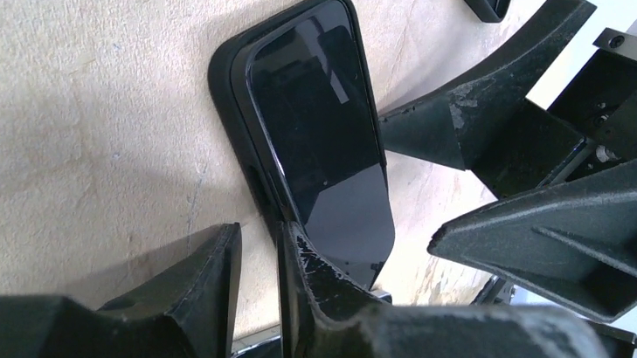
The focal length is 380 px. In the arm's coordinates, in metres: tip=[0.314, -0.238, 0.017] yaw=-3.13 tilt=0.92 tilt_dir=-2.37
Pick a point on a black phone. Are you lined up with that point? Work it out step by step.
Black phone: pixel (290, 85)
Where the gripper would land, going straight down: (242, 222)
Offset right in the picture ≈ 0.009 m
Offset up in the picture ≈ 0.056 m
Picture right, in the arm's axes = (cos(yaw), sin(yaw)) = (cos(-3.13), sin(-3.13)) = (-1.000, -0.012)
Picture up, in the arm's axes = (-sin(yaw), cos(yaw)) = (0.012, -1.000)
Move = offset right × picture right + offset up × picture up = 0.009 × (-1.000, -0.012) + 0.056 × (0.012, -1.000) = (-0.008, -0.056) m
Goal = tip + move = (0.314, -0.238) + (-0.008, -0.056) = (0.306, -0.294) m
Length of the move = √((-0.008)² + (-0.056)²) = 0.057 m
Lined up (within 0.02 m)? 0.057 ≥ 0.02, so no
